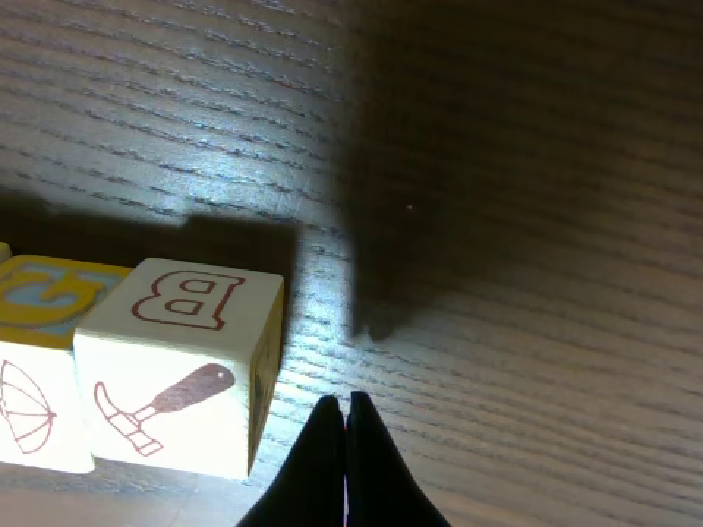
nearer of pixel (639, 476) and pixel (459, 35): pixel (459, 35)
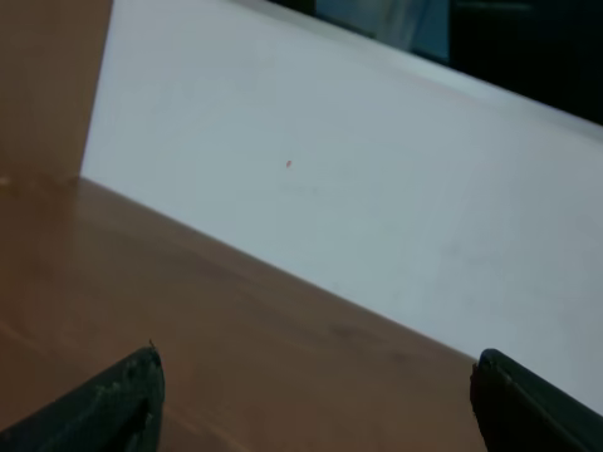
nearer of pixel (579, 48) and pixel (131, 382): pixel (131, 382)
